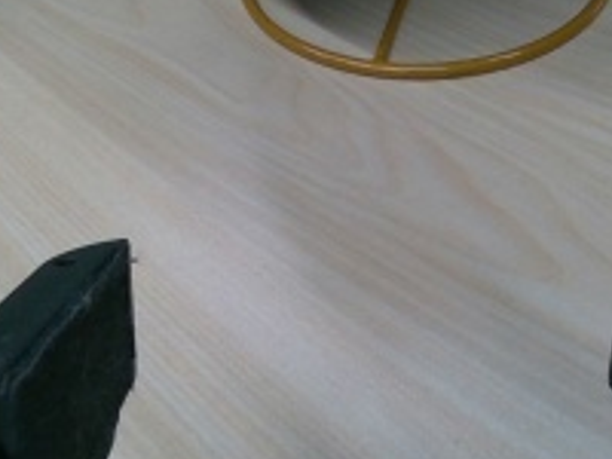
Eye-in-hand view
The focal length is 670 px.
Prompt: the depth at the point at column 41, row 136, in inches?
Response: 9.5 in

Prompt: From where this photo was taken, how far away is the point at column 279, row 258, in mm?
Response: 198 mm

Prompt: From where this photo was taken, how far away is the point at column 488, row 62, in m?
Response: 0.235 m

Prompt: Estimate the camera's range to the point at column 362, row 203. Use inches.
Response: 8.1 in

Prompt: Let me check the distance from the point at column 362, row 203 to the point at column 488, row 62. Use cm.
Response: 7.5 cm

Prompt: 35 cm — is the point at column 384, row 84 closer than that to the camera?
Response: Yes

